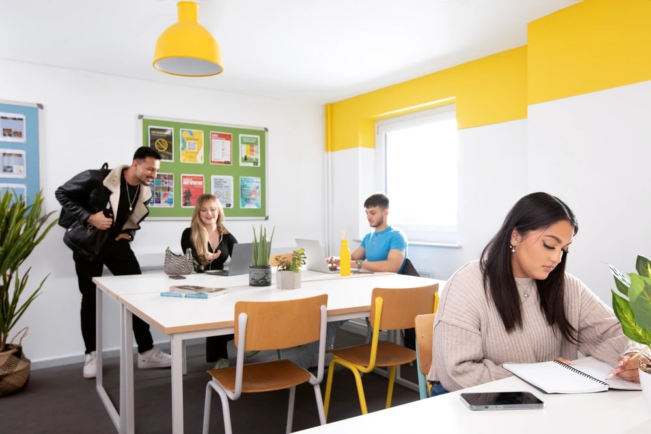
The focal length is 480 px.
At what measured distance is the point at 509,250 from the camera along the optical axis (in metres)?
1.52

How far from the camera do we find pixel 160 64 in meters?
2.61

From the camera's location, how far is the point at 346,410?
284cm

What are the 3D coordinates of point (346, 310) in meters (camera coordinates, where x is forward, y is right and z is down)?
(2.12, 0.09, 0.41)

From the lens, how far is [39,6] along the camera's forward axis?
277cm

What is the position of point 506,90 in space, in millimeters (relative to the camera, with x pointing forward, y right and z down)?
(3600, 1348, -947)

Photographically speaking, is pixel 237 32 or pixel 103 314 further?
pixel 103 314

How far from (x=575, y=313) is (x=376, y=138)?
3735 millimetres

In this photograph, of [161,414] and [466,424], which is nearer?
[466,424]

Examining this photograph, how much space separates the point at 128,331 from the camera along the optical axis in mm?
2277

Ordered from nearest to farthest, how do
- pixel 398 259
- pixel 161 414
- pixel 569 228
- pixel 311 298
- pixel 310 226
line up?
pixel 569 228 → pixel 311 298 → pixel 161 414 → pixel 398 259 → pixel 310 226

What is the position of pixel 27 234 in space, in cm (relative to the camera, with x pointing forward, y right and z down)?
(323, -199, 12)

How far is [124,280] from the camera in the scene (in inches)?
115

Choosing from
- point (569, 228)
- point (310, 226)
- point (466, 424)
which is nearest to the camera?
point (466, 424)

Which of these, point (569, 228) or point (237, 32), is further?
point (237, 32)

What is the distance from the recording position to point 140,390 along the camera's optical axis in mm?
3221

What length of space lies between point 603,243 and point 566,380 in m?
1.91

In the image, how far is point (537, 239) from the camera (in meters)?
1.46

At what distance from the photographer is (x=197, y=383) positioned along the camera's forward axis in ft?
11.0

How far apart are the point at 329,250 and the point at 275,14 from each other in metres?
2.93

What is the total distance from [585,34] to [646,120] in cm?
64

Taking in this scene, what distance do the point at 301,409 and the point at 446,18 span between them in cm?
256

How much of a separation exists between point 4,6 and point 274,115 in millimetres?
2605
